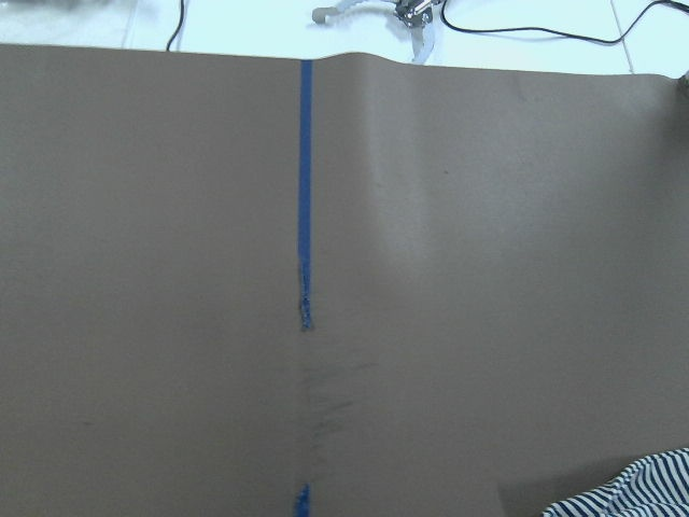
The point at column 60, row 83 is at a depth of 43 centimetres.
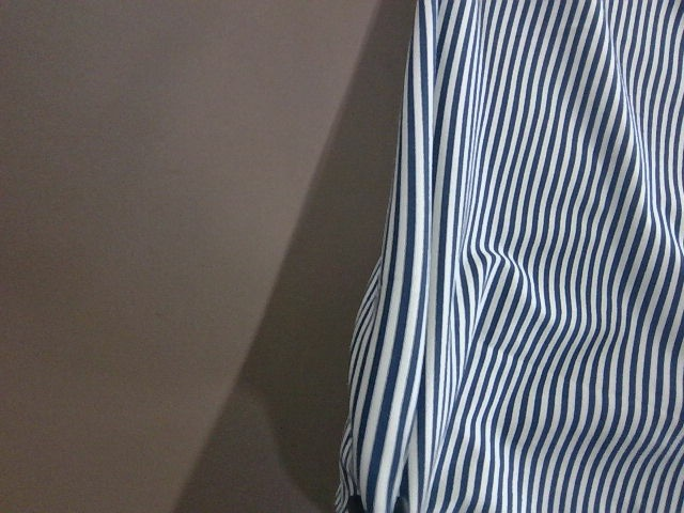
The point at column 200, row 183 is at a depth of 24 centimetres.
